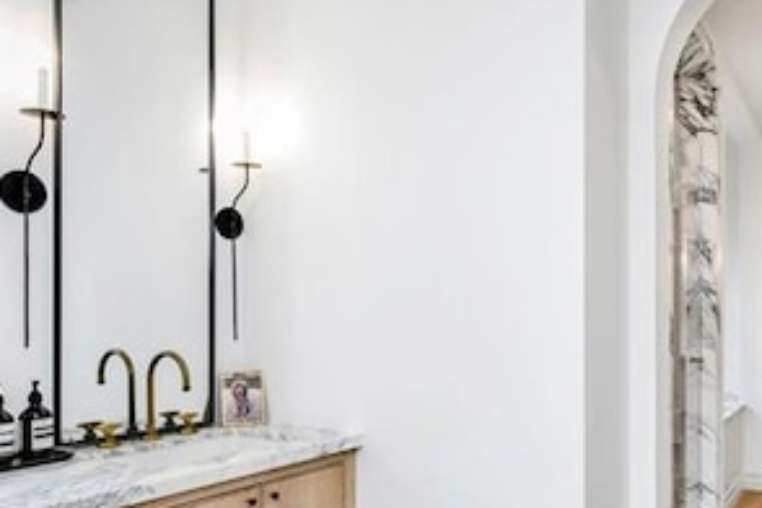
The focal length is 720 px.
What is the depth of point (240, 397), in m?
2.570
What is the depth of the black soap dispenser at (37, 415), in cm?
198.3
